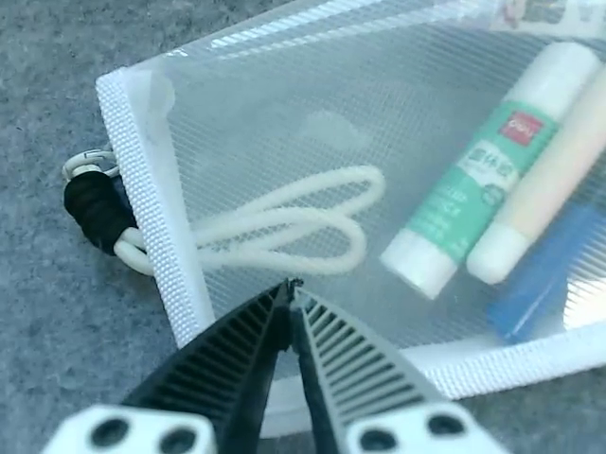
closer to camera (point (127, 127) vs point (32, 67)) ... point (127, 127)
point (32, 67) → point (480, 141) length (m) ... 0.178
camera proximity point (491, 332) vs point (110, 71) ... point (491, 332)
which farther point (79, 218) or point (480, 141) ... point (79, 218)
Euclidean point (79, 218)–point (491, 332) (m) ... 0.144
